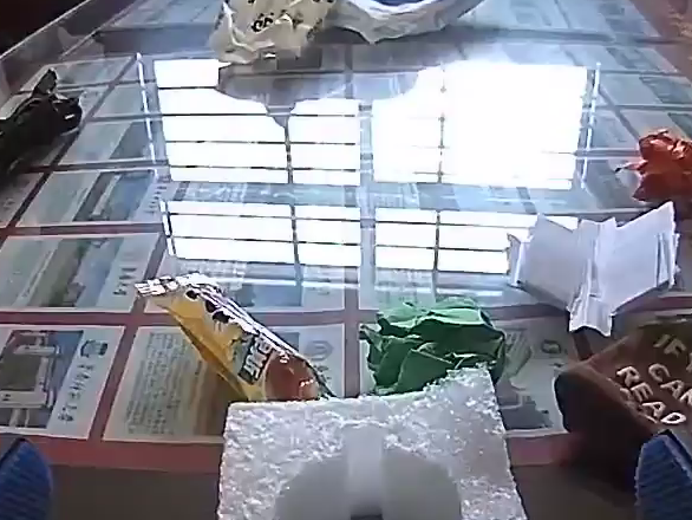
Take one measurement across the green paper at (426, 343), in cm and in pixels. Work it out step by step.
True size ≈ 5.3 cm
Opposite edges: (368, 350), (503, 336)
Size in pixels = sqrt((503 - 368)^2 + (350 - 336)^2) = 136 px
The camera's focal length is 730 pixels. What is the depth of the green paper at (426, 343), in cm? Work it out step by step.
Depth = focal length * true size / size in pixels = 730 * 5.3 / 136 = 28.4 cm
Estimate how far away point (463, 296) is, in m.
0.35
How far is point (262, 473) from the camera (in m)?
0.20
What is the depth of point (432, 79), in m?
0.59
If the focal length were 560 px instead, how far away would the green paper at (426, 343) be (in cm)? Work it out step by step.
Depth = focal length * true size / size in pixels = 560 * 5.3 / 136 = 21.8 cm
